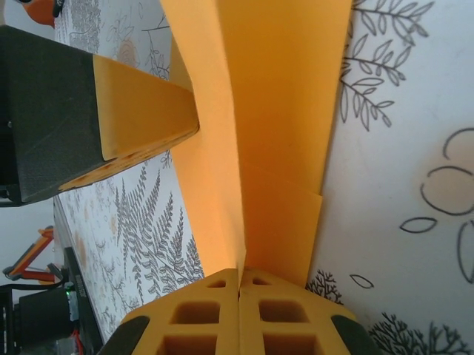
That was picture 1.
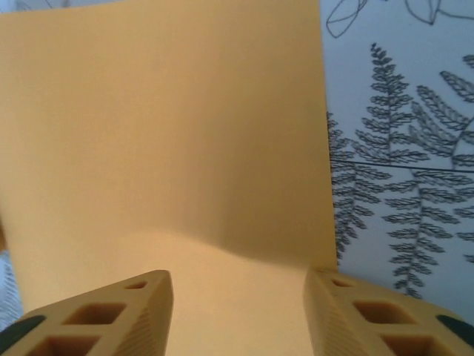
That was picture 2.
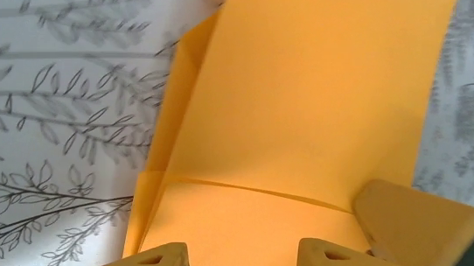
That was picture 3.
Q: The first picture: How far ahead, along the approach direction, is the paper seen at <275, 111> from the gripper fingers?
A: ~0.3 in
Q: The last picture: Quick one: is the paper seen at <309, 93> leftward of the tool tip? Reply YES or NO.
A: NO
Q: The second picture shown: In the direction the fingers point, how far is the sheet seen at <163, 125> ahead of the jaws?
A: ~1.2 in
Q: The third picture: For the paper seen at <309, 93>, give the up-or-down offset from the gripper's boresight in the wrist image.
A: 1.2 in up
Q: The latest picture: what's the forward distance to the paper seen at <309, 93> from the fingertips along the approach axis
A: ~1.8 in
